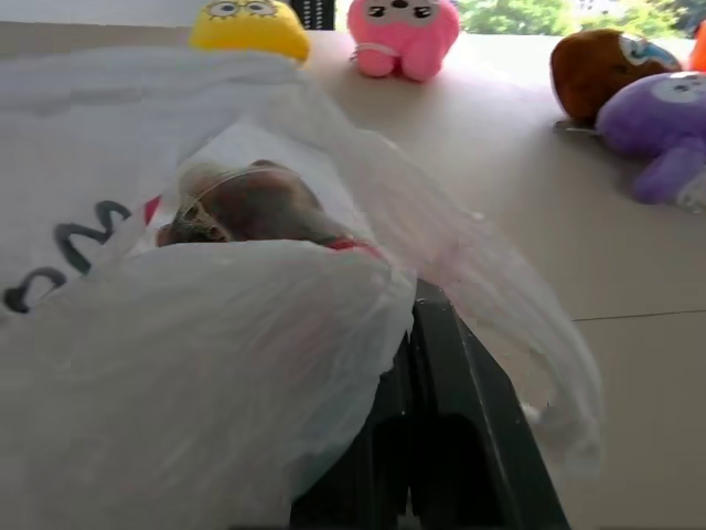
i need the depth for the surface at (x=297, y=296)
1) 19 cm
2) 11 cm
3) 33 cm
4) 7 cm
Answer: 4
whether the surface at (x=452, y=414) is farther from the viewer than the surface at (x=204, y=45)
1) No
2) Yes
Answer: 1
Is the distance from the camera to the surface at (x=567, y=134) greater than the distance to the surface at (x=660, y=135)?
1) No
2) Yes
Answer: 2
